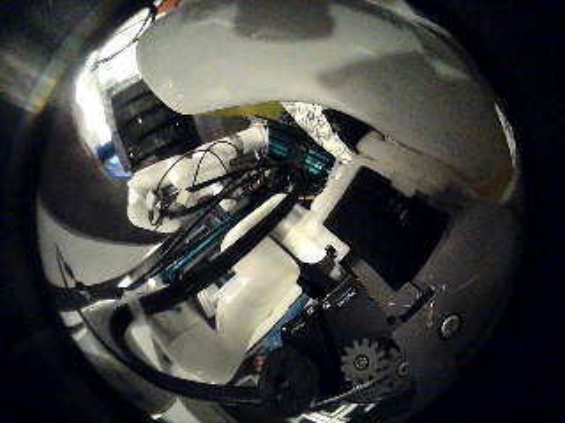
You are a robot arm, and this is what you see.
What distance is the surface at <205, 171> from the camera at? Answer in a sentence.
From where the picture was taken, the surface at <205, 171> is about 0.407 meters away.
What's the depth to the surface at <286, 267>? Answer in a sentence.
The camera sees the surface at <286, 267> at a depth of 0.257 meters.
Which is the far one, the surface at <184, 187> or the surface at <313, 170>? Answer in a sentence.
Of the surface at <184, 187> and the surface at <313, 170>, the camera is farther from the surface at <313, 170>.
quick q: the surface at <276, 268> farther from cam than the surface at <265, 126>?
No
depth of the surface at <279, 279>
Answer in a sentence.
In camera coordinates, the surface at <279, 279> has a depth of 0.239 meters.
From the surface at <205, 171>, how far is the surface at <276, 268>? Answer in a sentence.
Between the surface at <205, 171> and the surface at <276, 268>, the distance is 0.379 meters.
